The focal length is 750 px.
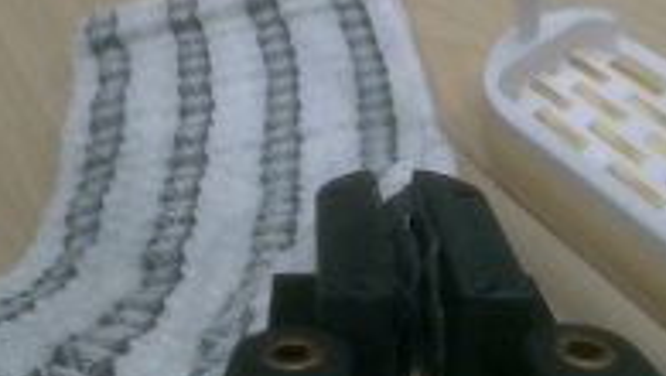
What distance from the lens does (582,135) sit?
24.2 cm

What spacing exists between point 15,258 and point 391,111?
0.467 feet

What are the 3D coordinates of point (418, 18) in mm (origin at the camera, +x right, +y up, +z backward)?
(35, 69, -305)

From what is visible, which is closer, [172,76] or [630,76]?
[630,76]

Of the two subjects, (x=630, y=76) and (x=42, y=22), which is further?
(x=42, y=22)

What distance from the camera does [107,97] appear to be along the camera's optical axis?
11.69 inches

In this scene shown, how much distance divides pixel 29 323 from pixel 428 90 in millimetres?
160

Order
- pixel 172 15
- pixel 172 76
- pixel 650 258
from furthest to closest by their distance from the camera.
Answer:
pixel 172 15 > pixel 172 76 > pixel 650 258

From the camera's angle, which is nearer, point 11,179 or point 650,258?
point 650,258

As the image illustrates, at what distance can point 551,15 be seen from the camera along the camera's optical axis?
0.864ft

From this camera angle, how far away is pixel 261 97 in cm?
28.7

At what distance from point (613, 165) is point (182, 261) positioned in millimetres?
140

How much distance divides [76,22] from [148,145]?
0.311 ft

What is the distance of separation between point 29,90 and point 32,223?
7.2 cm

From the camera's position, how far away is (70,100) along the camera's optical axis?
11.79 inches

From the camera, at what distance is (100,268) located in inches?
9.55

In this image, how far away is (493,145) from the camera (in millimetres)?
246

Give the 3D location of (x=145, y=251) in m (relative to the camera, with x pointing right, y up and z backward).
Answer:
(-0.062, -0.021, -0.244)

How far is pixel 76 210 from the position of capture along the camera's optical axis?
0.259 meters

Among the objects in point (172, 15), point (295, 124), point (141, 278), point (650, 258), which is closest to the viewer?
point (650, 258)

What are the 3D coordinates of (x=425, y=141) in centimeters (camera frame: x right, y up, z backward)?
(3.2, 1.6, -26.1)

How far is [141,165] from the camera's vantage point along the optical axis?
26.9 centimetres

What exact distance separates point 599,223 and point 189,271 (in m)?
0.127
